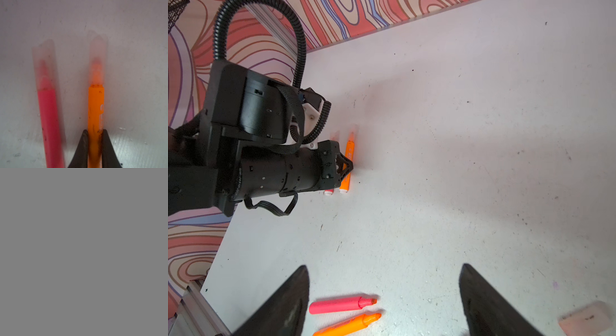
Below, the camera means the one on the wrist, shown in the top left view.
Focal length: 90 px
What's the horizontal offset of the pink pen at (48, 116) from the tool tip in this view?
left 0.04 m
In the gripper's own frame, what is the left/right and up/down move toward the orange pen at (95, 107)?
right 0.00 m, up 0.03 m
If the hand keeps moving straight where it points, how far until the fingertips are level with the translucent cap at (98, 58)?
0.03 m
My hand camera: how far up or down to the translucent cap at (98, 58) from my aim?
up 0.07 m
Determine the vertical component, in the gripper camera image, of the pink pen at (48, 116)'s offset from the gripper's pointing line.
up 0.02 m
